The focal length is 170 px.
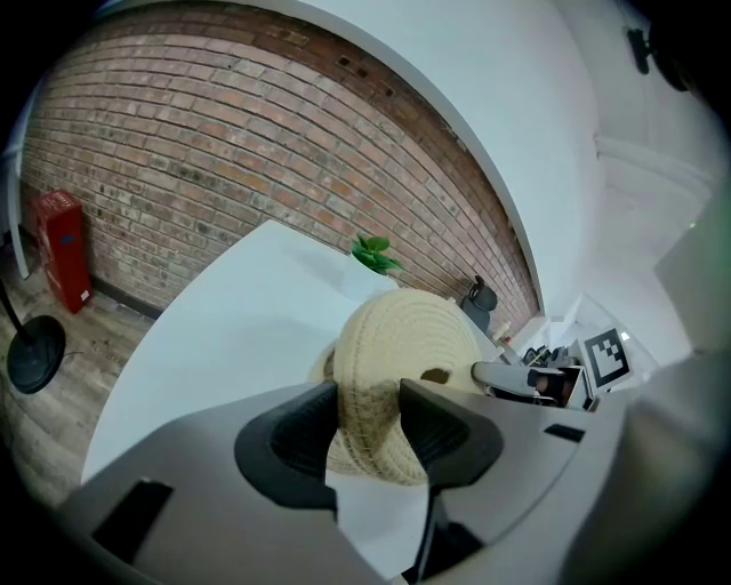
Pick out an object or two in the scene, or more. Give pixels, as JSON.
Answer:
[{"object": "lid", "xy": [406, 344]}, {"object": "woven box", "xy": [321, 367]}]

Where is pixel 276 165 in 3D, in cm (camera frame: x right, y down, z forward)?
(-31.5, -44.8, 47.1)

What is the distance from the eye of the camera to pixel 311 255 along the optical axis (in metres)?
0.511

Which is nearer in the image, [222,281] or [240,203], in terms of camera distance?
[222,281]

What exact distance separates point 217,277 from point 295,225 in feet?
1.460

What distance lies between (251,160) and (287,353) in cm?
64.9

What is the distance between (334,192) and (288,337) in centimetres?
56.1

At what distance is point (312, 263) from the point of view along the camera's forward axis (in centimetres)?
47.5

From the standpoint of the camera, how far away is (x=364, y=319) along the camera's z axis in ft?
0.338

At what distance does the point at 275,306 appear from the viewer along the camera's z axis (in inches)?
10.71

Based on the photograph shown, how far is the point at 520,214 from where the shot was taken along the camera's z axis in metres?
0.696

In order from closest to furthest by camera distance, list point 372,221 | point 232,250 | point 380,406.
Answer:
1. point 380,406
2. point 232,250
3. point 372,221

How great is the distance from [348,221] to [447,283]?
2.348ft

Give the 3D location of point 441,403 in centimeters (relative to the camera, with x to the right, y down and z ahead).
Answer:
(3.1, 4.6, 6.3)

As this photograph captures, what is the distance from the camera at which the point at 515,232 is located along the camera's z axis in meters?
0.872

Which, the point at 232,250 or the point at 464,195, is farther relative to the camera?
the point at 464,195

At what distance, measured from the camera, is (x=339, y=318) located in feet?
1.154

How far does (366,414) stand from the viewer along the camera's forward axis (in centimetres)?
8.7
